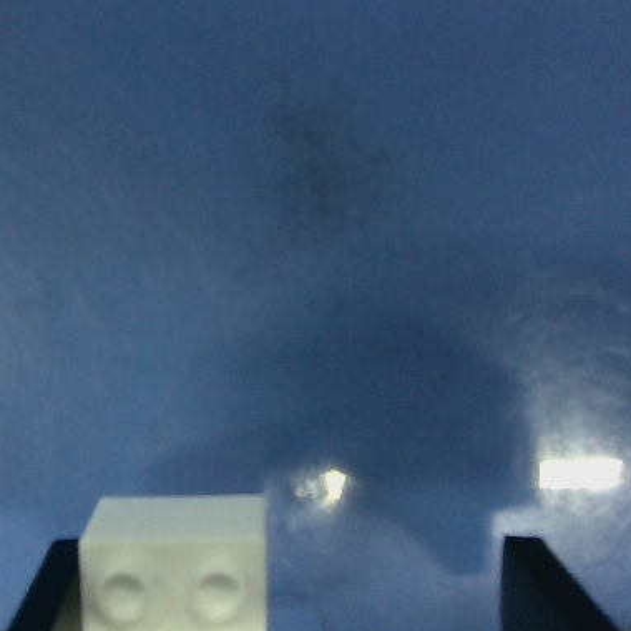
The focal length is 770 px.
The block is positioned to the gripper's left.
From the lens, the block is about 5.2 inches away.
